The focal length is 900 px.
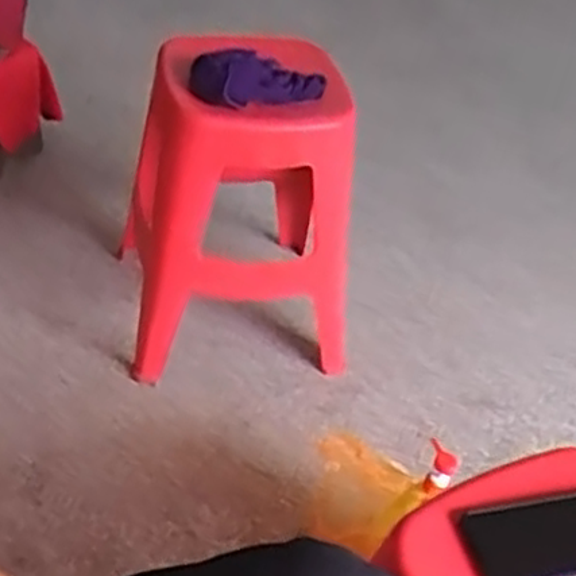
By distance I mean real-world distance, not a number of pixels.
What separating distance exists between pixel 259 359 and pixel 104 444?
1.061 feet

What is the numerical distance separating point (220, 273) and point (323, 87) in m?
0.341

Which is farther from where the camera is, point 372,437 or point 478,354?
point 478,354

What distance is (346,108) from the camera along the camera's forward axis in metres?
1.366

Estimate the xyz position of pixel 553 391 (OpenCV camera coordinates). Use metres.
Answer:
(0.464, 0.183, 1.604)

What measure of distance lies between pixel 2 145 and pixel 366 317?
0.844 m

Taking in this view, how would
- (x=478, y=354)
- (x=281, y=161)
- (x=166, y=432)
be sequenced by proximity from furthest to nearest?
(x=478, y=354) > (x=166, y=432) > (x=281, y=161)

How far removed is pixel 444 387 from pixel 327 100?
54.9 centimetres

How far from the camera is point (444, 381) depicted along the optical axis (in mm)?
1605

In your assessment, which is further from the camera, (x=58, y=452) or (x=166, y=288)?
(x=166, y=288)

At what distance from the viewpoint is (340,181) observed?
1374mm

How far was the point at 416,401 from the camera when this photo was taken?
5.127ft

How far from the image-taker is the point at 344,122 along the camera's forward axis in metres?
1.322

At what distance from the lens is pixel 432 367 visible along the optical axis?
163.3 cm

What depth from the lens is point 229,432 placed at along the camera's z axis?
145.2cm

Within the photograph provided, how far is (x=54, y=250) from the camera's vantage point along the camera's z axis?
5.710 feet

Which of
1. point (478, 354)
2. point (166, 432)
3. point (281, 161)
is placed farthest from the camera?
point (478, 354)

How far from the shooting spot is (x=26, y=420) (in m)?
1.428

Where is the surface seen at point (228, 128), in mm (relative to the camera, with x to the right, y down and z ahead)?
(-86, -230, 1315)

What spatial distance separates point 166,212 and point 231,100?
8.85 inches

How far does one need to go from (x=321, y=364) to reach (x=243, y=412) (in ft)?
0.588

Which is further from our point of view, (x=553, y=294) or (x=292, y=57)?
(x=553, y=294)

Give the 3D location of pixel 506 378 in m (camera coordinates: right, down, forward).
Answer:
(0.387, 0.161, 1.621)
